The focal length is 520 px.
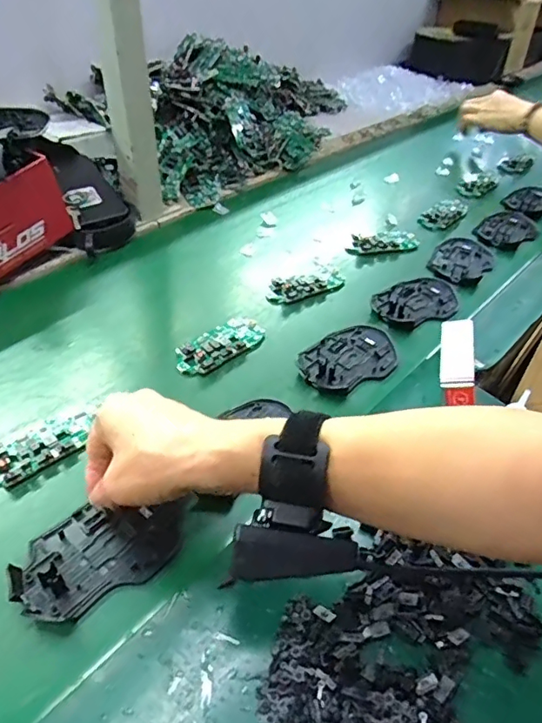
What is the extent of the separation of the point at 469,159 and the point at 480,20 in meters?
0.814

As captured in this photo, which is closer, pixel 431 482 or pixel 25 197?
pixel 431 482

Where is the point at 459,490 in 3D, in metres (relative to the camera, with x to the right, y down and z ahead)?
(0.093, 0.063, 0.256)

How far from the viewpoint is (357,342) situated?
21.05 inches

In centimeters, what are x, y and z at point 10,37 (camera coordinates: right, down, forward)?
(-38.4, -47.6, 78.2)

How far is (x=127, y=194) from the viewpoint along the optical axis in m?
0.685

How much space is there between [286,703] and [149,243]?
56.1cm

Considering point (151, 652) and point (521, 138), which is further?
point (521, 138)

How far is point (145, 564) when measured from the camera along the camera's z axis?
0.348 m

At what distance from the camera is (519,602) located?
332 mm

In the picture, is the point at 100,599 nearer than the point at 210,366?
Yes

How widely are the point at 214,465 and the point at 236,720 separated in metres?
0.138

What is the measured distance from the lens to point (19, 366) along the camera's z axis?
48.7 centimetres

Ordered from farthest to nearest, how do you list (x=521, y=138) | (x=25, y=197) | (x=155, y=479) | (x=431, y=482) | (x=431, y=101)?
(x=431, y=101)
(x=521, y=138)
(x=25, y=197)
(x=155, y=479)
(x=431, y=482)

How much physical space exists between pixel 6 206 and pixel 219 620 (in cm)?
46.6

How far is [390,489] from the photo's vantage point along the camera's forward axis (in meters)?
0.267

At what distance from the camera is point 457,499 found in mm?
258

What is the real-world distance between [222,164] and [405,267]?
1.155ft

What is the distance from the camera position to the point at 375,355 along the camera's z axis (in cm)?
52.0

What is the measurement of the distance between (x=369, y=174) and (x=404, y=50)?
99.4 centimetres

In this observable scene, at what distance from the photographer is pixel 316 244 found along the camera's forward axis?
2.277ft

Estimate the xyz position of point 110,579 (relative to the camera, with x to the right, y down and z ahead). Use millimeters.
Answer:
(-104, 141, 338)

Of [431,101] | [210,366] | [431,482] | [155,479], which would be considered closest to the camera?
[431,482]
